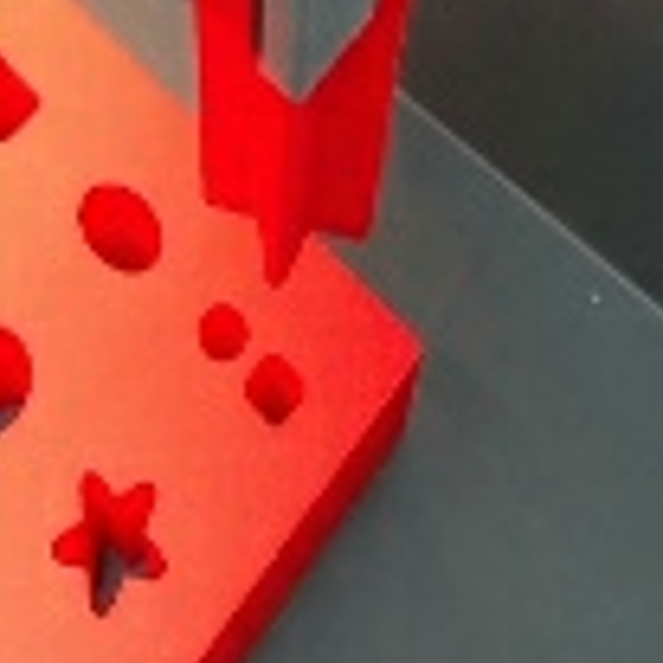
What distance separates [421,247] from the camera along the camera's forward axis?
442 millimetres

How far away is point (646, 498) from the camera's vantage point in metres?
0.409

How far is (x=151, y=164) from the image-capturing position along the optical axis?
38.5 centimetres

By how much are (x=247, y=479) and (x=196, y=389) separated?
3.0cm

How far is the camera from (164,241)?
1.224 feet

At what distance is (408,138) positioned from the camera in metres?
0.466

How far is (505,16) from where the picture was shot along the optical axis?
0.414 meters

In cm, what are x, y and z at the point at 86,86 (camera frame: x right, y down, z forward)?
(-9.9, -7.4, 39.5)

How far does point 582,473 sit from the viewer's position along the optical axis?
0.410 m

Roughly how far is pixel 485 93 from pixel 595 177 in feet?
0.172

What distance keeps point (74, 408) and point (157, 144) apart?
0.293ft

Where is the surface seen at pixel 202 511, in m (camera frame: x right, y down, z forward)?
(-0.043, 0.044, 0.337)

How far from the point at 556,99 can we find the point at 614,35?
0.127 ft

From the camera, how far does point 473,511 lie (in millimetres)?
400

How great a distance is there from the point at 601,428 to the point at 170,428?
17.4 cm

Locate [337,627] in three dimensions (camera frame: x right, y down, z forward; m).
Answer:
(0.001, 0.079, 0.377)

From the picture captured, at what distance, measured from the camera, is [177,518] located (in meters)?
0.335

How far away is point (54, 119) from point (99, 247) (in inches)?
1.69
